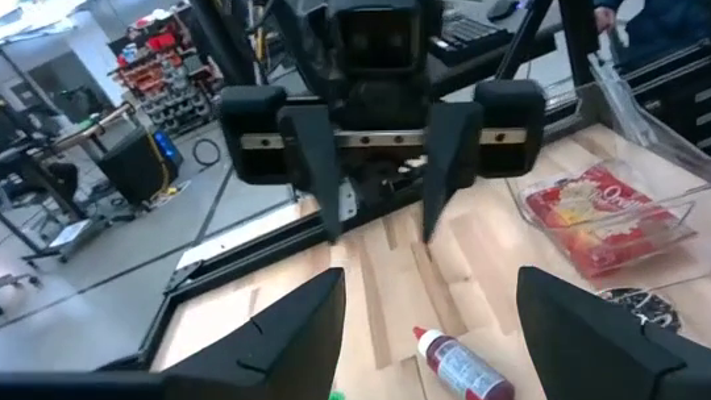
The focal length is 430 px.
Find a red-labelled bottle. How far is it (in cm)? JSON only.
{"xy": [465, 373], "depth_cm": 34.4}
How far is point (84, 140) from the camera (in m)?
3.94
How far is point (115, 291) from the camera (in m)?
2.82
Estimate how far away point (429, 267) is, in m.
0.52
